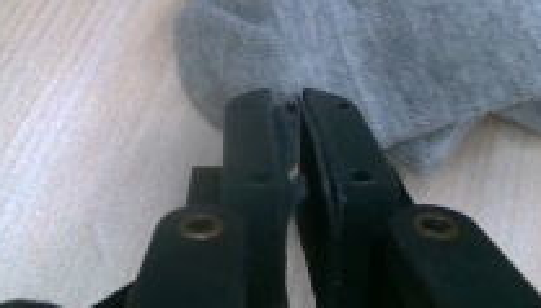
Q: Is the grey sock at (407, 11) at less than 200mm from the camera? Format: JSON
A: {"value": true}
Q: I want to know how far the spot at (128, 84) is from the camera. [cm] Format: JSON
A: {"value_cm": 11.4}
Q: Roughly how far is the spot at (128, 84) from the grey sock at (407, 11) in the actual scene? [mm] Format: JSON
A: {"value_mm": 57}
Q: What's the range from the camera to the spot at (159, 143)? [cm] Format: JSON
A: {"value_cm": 11.1}
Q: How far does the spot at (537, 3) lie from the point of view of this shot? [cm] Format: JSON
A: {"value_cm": 8.7}
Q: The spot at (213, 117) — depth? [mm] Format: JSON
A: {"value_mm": 106}
